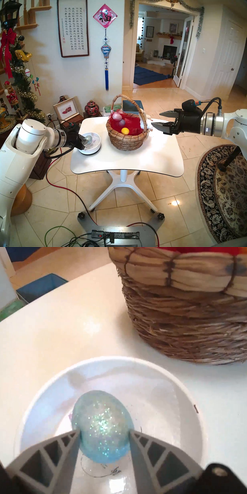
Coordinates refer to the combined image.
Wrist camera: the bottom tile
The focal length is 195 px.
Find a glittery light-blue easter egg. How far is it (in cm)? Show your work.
Position in the image: (103, 428)
Edge pixels: (88, 391), (117, 460)
Size in pixels = √((117 - 88)² + (460 - 391)²) = 75 px
Physical size ≈ 5.1 cm
Depth = focal length · physical size / size in pixels = 195 · 5.1 / 75 = 13.3 cm
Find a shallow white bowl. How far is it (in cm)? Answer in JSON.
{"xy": [176, 402], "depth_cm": 15.5}
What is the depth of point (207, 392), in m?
0.203
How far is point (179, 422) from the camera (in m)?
0.154
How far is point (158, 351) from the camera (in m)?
0.243
